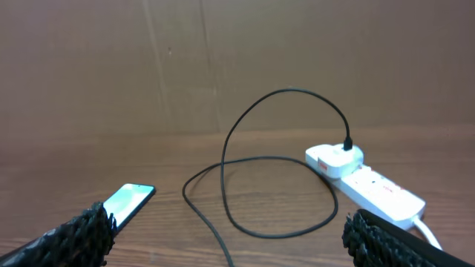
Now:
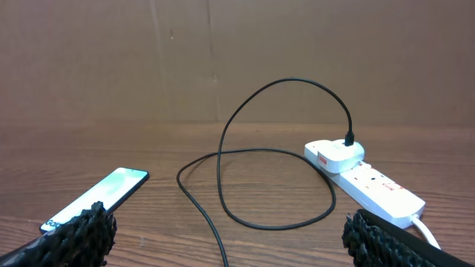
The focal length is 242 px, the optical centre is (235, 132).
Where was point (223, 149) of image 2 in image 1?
[225, 159]
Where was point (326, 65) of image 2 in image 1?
[321, 71]
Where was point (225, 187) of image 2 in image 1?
[230, 197]
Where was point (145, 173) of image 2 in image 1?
[151, 187]
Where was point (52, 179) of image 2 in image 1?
[62, 199]
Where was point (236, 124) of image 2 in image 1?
[238, 133]
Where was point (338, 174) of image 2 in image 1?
[339, 179]
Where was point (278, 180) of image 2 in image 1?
[281, 188]
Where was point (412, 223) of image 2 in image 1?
[413, 224]
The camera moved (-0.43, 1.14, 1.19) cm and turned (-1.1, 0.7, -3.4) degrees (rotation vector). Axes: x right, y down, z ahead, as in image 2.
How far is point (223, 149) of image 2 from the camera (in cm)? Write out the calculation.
Same point in image 1: (225, 159)
Lens distortion: small
Without the rotation = (225, 159) rotated by (1.1, -0.7, 3.4) degrees = (221, 154)
Shift in y = 154 − 149 = 5 px, too small to triangulate
Depth by eye ≈ 52.0 cm
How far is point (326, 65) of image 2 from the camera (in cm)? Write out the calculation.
Same point in image 1: (321, 71)
Lens distortion: small
Without the rotation = (321, 71) rotated by (1.1, -0.7, 3.4) degrees = (322, 71)
Shift in y = 71 − 65 = 6 px, too small to triangulate
Depth by eye ≈ 55.5 cm
